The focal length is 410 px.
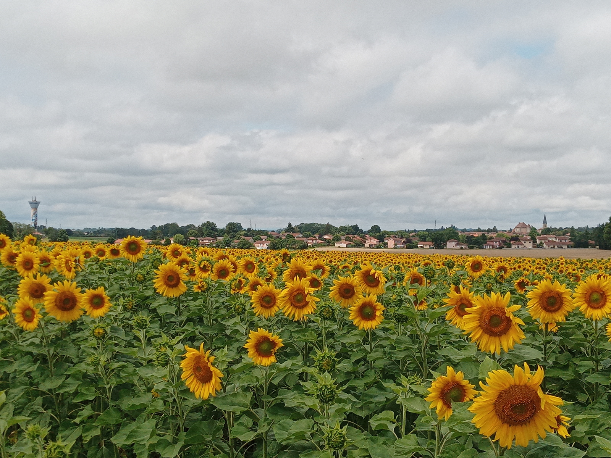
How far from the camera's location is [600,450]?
2.68m

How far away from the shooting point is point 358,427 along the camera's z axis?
4270 mm

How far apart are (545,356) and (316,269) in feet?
12.2

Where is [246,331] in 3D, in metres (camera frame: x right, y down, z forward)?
(-0.70, 1.21, 4.80)

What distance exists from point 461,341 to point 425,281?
64.4 inches

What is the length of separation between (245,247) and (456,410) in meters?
35.4

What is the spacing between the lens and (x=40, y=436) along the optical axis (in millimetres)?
3320

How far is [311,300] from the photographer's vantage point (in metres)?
4.76

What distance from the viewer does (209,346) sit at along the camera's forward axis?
5.37 m

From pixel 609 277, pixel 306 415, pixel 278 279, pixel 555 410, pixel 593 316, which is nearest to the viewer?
pixel 555 410

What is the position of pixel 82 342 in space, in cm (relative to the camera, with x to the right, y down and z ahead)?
(-279, 142, 510)

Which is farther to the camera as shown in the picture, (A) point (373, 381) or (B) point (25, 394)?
(B) point (25, 394)

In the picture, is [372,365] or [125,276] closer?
[372,365]

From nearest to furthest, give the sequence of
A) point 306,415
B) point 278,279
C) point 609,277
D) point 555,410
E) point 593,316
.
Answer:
point 555,410 < point 306,415 < point 593,316 < point 609,277 < point 278,279

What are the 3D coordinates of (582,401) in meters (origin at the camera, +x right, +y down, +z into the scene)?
(2.86, 1.79, 4.23)

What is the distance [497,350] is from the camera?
336 centimetres

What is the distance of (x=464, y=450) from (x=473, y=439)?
0.46 m

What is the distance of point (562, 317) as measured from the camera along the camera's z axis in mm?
4195

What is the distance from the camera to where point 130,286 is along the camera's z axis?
22.3ft

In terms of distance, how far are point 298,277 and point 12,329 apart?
3.74m

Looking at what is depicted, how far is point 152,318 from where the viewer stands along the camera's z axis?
20.4 ft

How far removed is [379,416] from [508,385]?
4.04 feet

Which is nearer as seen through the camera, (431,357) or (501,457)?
(501,457)
